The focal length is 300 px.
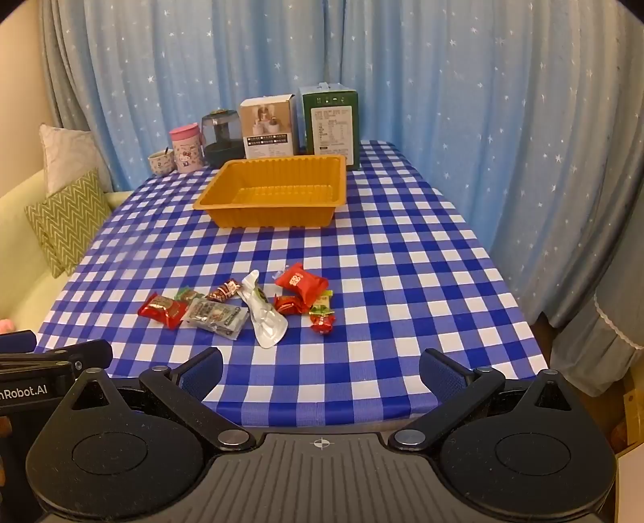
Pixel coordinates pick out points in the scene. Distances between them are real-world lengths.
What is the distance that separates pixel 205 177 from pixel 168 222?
0.772 ft

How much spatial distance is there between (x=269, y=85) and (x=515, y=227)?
108.4 cm

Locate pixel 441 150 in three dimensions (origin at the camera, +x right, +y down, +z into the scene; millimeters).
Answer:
(416, -444, 918)

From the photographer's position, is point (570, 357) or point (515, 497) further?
point (570, 357)

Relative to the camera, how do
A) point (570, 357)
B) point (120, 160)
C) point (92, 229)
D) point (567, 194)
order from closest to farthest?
point (567, 194) < point (570, 357) < point (92, 229) < point (120, 160)

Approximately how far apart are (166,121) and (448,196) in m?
1.187

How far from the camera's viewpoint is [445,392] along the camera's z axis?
0.332 ft

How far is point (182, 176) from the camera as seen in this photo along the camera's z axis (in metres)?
0.793

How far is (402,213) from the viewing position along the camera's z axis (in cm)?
56.1

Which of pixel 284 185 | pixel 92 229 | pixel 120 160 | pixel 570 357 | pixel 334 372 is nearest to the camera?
pixel 334 372

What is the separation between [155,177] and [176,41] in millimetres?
576

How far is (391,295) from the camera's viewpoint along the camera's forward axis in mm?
402

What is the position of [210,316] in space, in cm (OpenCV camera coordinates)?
(-14.1, 4.8, 36.3)

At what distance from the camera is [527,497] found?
0.106 ft

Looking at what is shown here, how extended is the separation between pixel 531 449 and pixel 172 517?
0.225 feet

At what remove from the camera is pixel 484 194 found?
3.272 ft

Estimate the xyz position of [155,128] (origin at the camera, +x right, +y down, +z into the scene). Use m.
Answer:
(-0.721, -0.651, 1.047)

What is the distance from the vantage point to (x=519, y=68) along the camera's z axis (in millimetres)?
639

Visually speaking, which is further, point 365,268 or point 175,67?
point 175,67

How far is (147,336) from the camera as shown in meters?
0.365

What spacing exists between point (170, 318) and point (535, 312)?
4.680 feet

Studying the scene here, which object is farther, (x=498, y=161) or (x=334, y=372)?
(x=498, y=161)

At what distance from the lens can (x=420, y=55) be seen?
0.712 m
